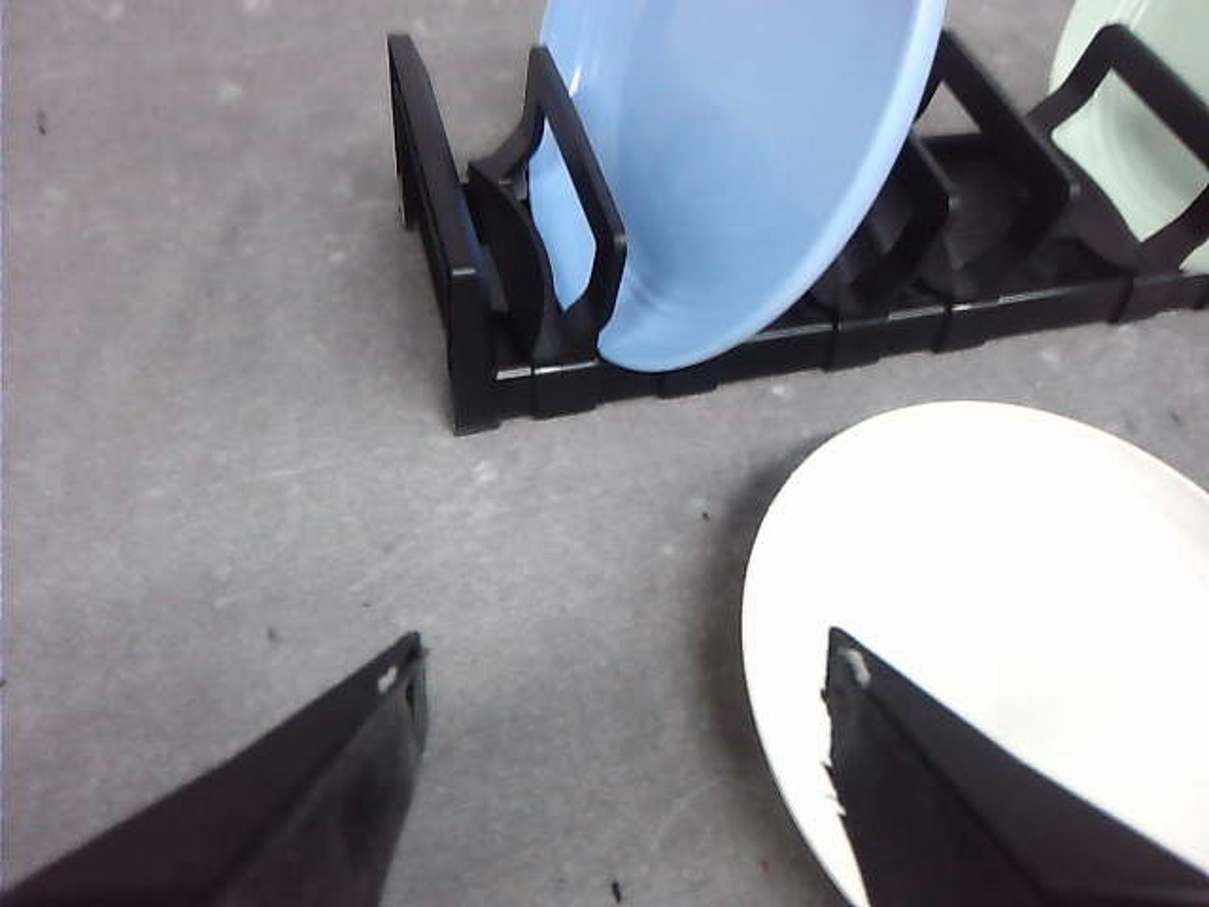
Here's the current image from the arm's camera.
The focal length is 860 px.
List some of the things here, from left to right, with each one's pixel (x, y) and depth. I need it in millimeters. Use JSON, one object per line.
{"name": "light blue plate", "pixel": [739, 146], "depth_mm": 290}
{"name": "black dish rack", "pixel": [970, 240], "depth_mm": 384}
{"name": "white plate", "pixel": [1041, 577], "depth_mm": 311}
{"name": "white plate", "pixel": [1140, 163], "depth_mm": 411}

